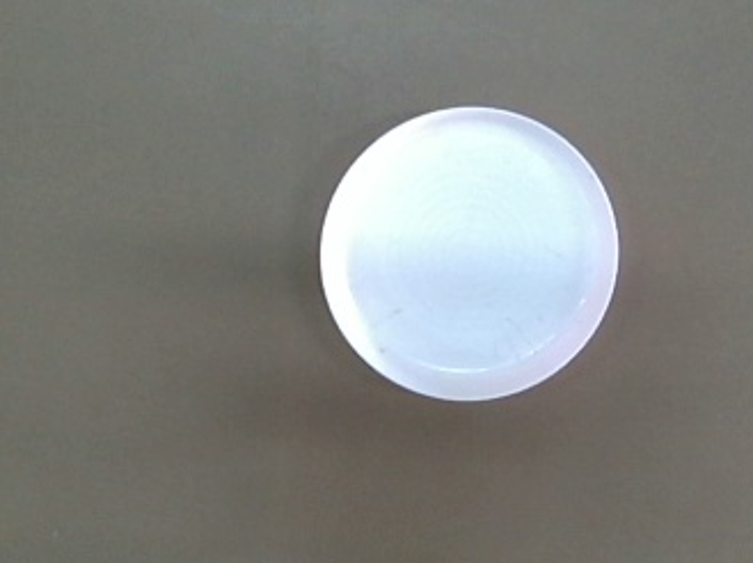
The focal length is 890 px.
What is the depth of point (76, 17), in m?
0.53
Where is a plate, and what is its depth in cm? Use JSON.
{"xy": [472, 225], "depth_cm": 56.2}
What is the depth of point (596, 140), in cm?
55.3
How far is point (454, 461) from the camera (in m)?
0.59
